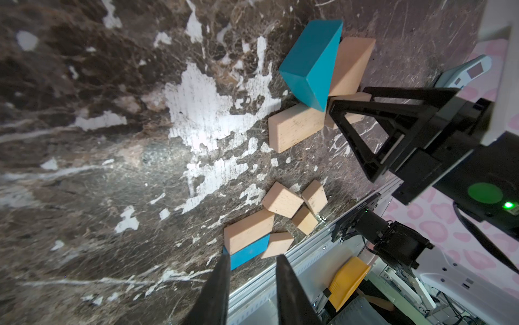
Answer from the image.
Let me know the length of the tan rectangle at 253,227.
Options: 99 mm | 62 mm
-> 62 mm
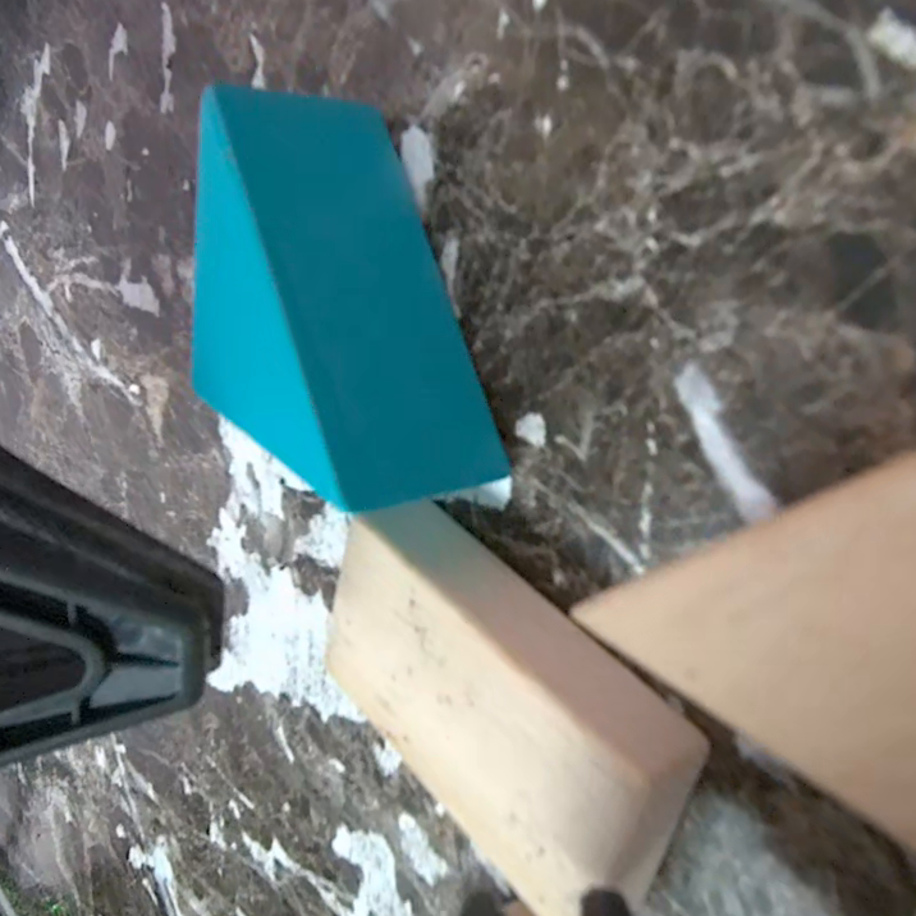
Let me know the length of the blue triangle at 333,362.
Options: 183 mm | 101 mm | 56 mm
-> 56 mm
